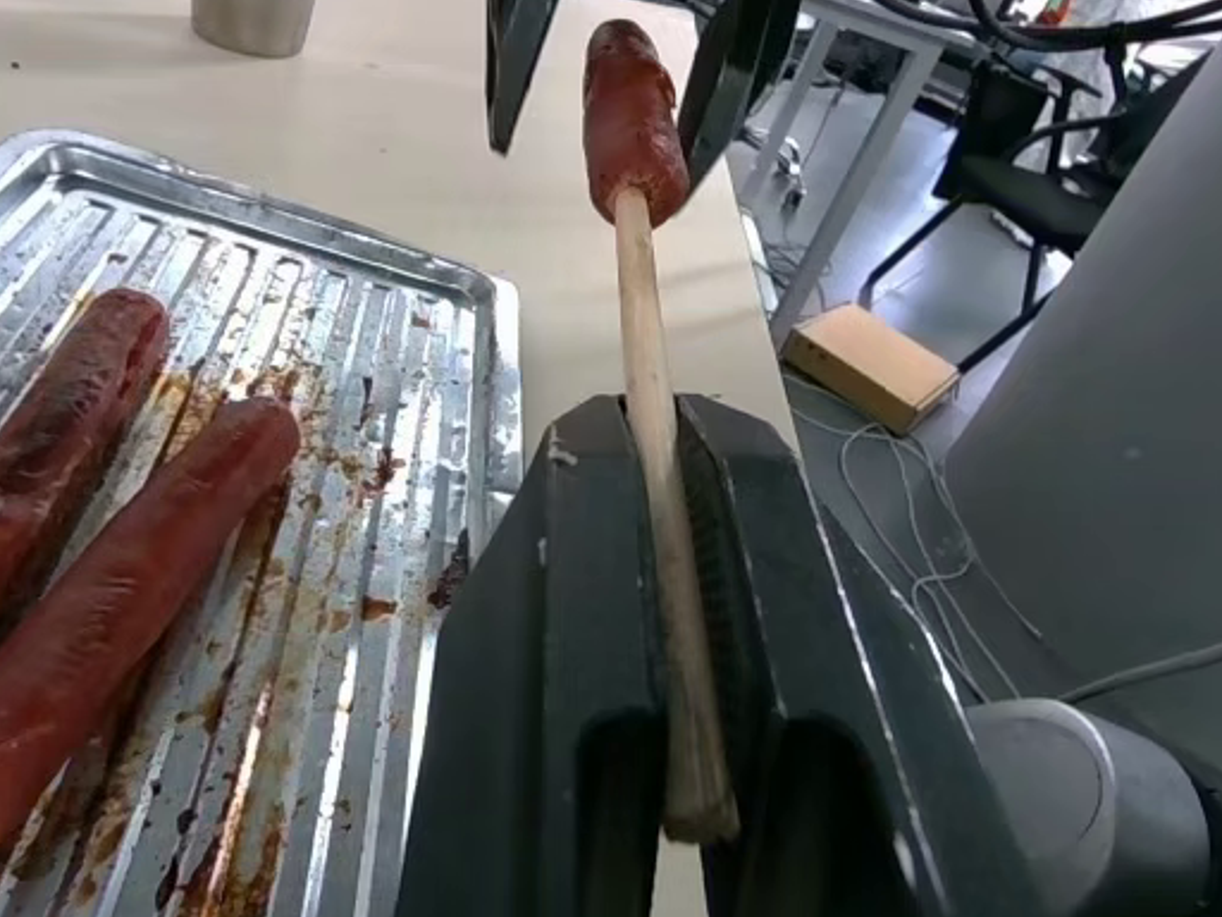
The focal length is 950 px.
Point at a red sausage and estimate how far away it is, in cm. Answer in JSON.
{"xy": [631, 91], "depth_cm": 15.7}
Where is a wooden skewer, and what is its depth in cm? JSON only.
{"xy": [700, 789], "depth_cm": 6.3}
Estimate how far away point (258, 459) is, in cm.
18.8
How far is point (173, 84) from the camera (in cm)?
36.3
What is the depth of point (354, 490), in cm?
20.6
